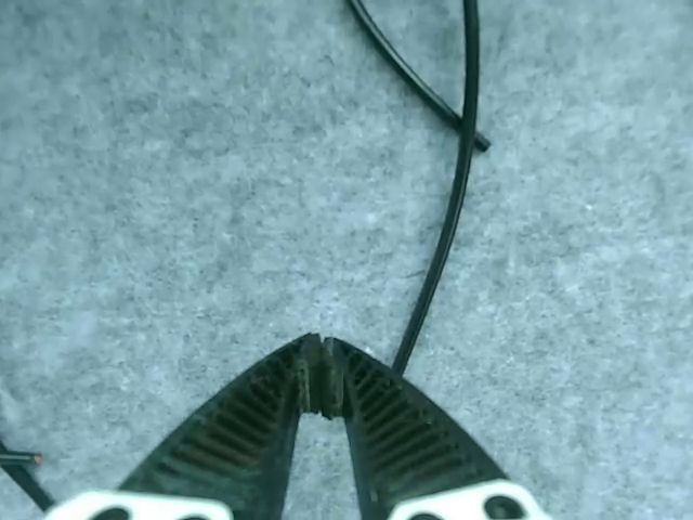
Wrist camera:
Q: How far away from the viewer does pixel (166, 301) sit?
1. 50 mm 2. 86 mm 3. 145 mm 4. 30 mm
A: 3.
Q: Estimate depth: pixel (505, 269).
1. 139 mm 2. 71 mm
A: 1.
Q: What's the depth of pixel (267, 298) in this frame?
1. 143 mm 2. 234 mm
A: 1.
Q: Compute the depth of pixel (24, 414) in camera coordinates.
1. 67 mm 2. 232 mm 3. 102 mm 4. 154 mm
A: 4.
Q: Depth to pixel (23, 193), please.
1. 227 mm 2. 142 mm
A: 2.
